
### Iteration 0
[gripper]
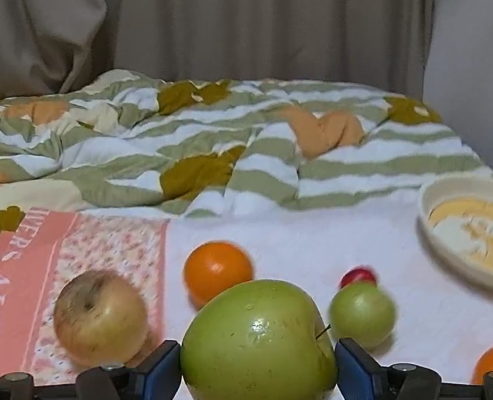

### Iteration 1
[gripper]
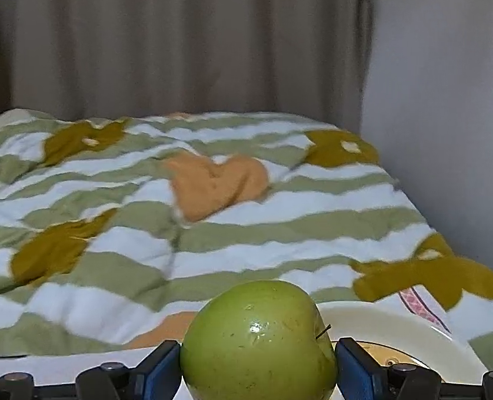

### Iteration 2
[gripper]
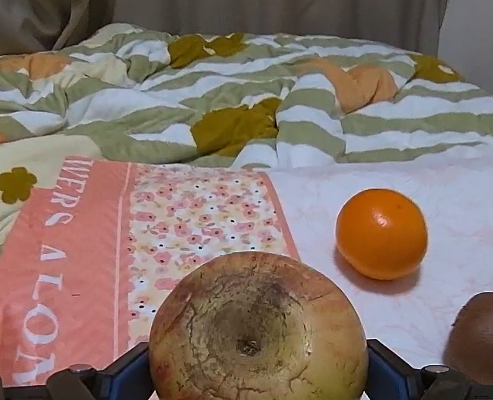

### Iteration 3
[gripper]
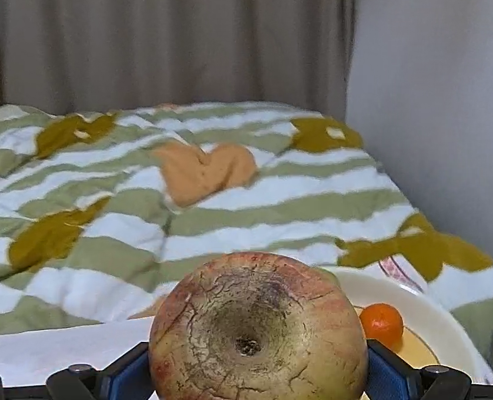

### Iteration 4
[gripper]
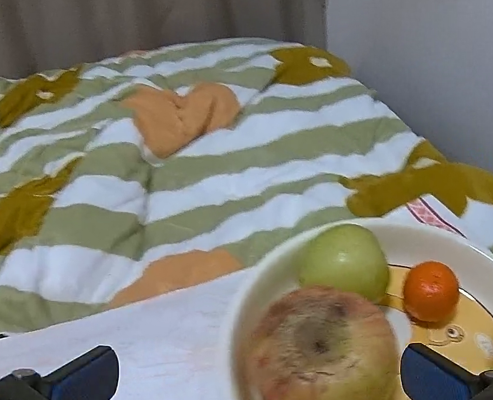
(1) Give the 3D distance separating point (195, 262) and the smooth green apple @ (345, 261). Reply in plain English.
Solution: Around 298 millimeters.
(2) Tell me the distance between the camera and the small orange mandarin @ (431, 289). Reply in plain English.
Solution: Approximately 244 millimeters.
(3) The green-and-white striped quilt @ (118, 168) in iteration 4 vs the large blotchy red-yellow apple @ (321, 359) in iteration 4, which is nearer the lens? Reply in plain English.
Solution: The large blotchy red-yellow apple is nearer the lens.
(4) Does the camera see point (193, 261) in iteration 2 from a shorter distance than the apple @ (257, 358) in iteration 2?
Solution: No.
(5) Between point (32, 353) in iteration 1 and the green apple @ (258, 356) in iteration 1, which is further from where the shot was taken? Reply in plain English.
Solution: The more distant is point (32, 353) in iteration 1.
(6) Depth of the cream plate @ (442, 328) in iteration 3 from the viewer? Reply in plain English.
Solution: Maybe 317 millimeters.
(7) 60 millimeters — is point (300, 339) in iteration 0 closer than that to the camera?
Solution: No.
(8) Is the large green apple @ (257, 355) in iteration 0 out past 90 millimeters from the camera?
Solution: Yes.
